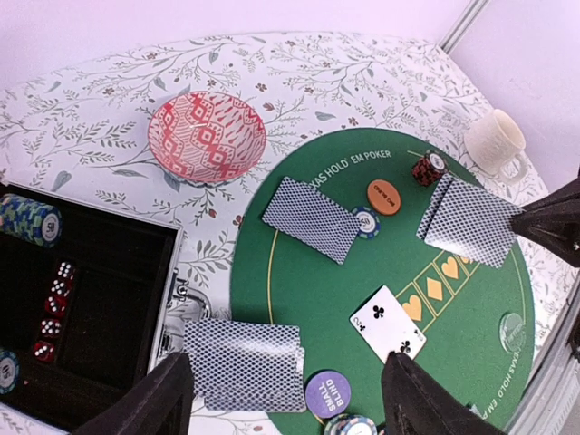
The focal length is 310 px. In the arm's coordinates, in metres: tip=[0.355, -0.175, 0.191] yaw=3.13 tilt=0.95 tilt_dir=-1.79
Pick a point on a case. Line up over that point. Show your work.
Case: pixel (118, 272)
Where the gripper would land: (233, 363)
Gap right in the image ≈ -0.108 m
Gap up in the image ≈ 0.068 m
Image right, in the arm's axes = (cos(yaw), sin(yaw)) = (cos(3.13), sin(3.13)) = (-1.000, 0.012)
Image up, in the arm's axes = (-sin(yaw), cos(yaw)) = (-0.012, -1.000)
Move = gap right · image right + gap up · image up = -0.108 · (-1.000, 0.012) + 0.068 · (-0.012, -1.000) = (0.107, -0.069) m
New position = tip + move = (0.355, -0.175) + (0.107, -0.069) = (0.462, -0.244) m
Length of the move = √(0.107² + (-0.069)²) = 0.127 m
Already lined up (within 0.02 m)? 0.127 ≥ 0.02, so no
